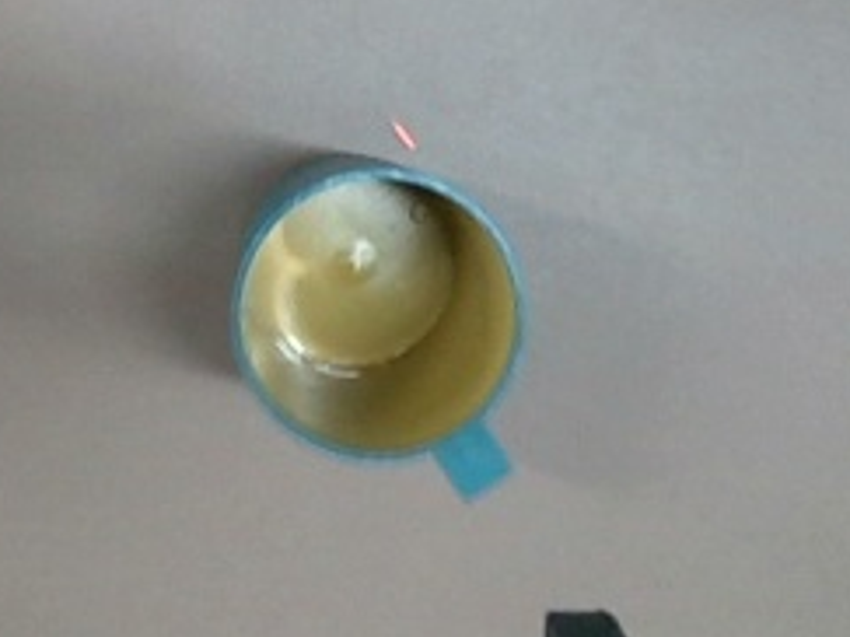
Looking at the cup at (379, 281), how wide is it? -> 0.097 m.
